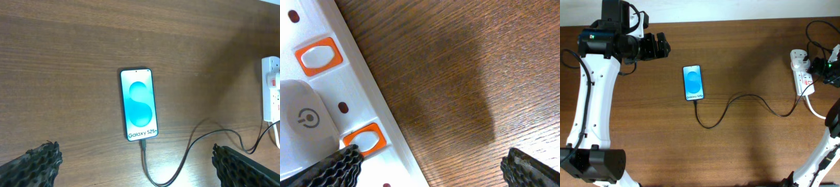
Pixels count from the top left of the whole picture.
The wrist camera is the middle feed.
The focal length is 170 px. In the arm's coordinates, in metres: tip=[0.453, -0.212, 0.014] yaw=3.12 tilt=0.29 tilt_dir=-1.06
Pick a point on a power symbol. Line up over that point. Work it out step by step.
Power symbol: at (309, 118)
Spot straight below the gripper: (438, 138)
Offset right in the image ≈ -0.053 m
Offset up in the image ≈ 0.027 m
Image right, in the arm's axes = (cos(yaw), sin(yaw)) = (cos(3.12), sin(3.12)) = (-1.000, 0.022)
Image up, in the arm's axes = (-sin(yaw), cos(yaw)) = (-0.022, -1.000)
Move = offset right × image right + offset up × image up = -0.053 × (-1.000, 0.022) + 0.027 × (-0.022, -1.000) = (0.052, -0.028) m
New position = tip + move = (0.453, -0.212) + (0.052, -0.028) = (0.505, -0.240) m
Distance to move = √(0.052² + (-0.028)²) = 0.059 m
Already lined up (within 0.02 m)? 0.059 ≥ 0.02, so no
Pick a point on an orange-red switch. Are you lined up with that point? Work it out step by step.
Orange-red switch: at (364, 140)
Spot straight below the gripper: (438, 138)
Offset right in the image ≈ -0.040 m
Offset up in the image ≈ 0.006 m
Image right, in the arm's axes = (cos(yaw), sin(yaw)) = (cos(3.12), sin(3.12)) = (-1.000, 0.022)
Image up, in the arm's axes = (-sin(yaw), cos(yaw)) = (-0.022, -1.000)
Move = offset right × image right + offset up × image up = -0.040 × (-1.000, 0.022) + 0.006 × (-0.022, -1.000) = (0.040, -0.007) m
New position = tip + move = (0.453, -0.212) + (0.040, -0.007) = (0.493, -0.219) m
Distance to move = √(0.040² + (-0.007)²) = 0.041 m
Lined up (within 0.02 m)? 0.041 ≥ 0.02, so no
